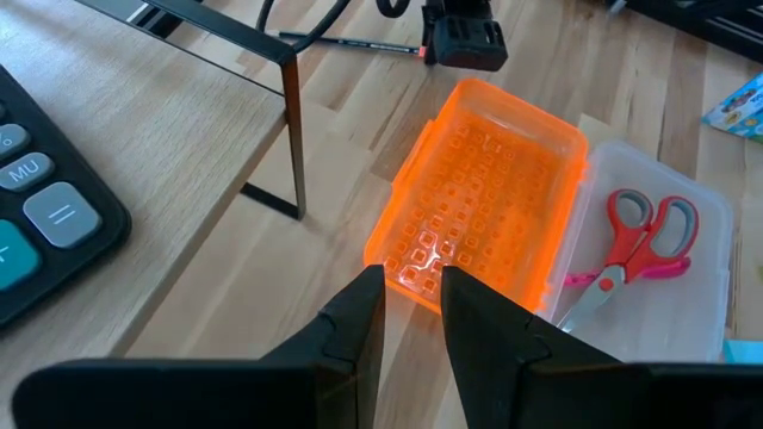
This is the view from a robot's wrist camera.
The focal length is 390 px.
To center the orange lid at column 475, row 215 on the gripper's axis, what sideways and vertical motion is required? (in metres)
right: 0.070 m and down: 0.060 m
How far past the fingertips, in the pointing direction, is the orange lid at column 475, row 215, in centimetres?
23.0 cm
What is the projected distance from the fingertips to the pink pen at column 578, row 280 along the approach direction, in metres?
0.188 m
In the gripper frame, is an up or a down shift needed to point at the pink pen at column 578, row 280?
down
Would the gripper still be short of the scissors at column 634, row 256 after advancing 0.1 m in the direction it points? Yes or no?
yes
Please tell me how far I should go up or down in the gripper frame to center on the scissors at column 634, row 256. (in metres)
down: 0.086 m
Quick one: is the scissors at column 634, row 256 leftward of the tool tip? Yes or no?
no
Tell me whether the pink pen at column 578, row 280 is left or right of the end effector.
right
